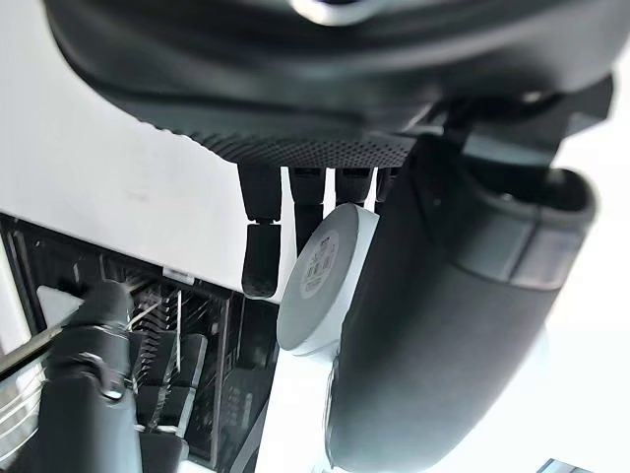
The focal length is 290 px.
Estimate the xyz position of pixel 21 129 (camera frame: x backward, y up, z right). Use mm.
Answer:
(-437, 185, -474)

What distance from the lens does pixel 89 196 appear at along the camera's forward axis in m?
0.461

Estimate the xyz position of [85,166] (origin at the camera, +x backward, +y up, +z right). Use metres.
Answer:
(-0.438, 0.127, -0.368)

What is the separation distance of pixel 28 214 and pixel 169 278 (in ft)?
0.936

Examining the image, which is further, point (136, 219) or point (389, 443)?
point (136, 219)

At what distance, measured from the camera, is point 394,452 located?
62 millimetres

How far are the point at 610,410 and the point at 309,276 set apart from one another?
2.437 ft

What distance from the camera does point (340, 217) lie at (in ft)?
0.372

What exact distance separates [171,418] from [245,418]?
474 millimetres

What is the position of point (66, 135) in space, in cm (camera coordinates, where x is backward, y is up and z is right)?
(-42.3, 16.8, -38.5)

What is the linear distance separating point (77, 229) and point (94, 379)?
1.668 ft

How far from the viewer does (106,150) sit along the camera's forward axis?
1.370 ft

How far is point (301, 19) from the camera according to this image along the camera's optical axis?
39 millimetres

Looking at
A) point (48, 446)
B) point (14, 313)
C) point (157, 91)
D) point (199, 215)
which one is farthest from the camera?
point (14, 313)

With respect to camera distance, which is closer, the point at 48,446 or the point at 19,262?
the point at 48,446

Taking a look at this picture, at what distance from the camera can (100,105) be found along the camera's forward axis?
39.1 cm

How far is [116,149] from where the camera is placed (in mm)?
413

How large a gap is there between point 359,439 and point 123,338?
0.133 meters

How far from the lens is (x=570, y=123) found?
1.77 inches

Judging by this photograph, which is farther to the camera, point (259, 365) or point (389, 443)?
point (259, 365)

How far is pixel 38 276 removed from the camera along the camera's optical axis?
1.885ft

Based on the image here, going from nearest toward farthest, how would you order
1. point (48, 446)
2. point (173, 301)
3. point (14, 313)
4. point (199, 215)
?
point (48, 446), point (199, 215), point (173, 301), point (14, 313)
